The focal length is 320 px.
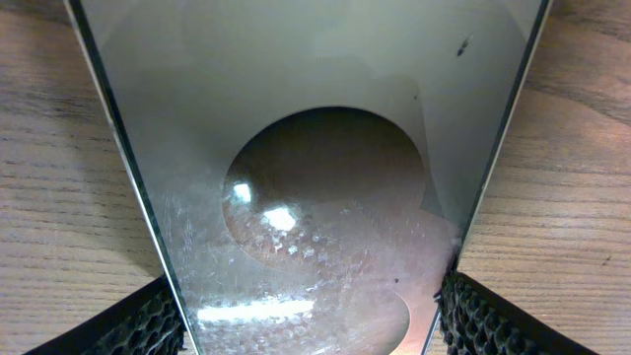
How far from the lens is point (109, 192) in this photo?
74mm

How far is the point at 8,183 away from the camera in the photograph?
7.1 cm

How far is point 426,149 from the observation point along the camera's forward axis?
0.232 feet

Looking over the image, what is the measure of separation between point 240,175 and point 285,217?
0.015 m

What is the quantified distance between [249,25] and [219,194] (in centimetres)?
3.6

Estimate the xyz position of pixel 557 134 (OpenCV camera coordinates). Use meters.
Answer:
(0.059, -0.011, 0.078)

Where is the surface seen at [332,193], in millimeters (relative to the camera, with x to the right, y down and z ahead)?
(3, 4, 74)

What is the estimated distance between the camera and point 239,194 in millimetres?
72

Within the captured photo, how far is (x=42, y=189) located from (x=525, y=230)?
5.02 inches

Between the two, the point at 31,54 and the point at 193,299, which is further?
the point at 193,299

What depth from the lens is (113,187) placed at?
0.242 feet

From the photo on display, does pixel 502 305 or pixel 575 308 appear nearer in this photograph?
pixel 502 305

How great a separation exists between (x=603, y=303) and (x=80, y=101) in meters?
0.178

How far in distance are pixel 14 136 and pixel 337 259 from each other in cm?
7.6

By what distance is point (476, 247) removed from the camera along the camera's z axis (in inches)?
3.76

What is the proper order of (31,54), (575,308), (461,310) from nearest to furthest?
1. (31,54)
2. (461,310)
3. (575,308)

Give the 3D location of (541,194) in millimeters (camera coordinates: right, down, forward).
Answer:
(62, 5, 88)

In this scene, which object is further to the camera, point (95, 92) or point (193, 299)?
point (193, 299)

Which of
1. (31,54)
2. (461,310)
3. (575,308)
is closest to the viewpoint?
(31,54)

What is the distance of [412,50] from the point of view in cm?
6.0

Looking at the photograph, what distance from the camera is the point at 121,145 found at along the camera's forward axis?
6.5 centimetres

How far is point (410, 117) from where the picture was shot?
2.63 inches
